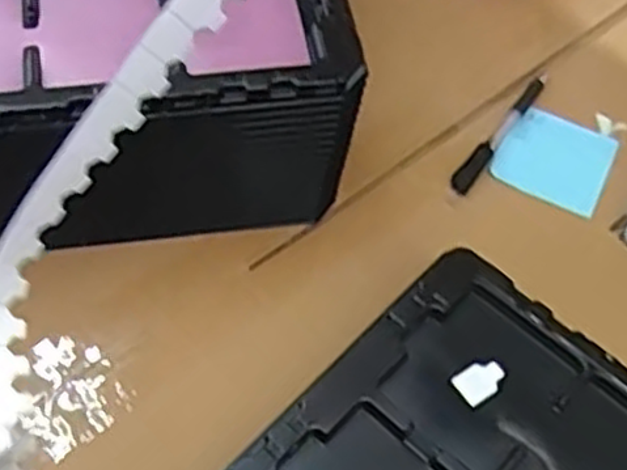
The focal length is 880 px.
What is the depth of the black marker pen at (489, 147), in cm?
64.2
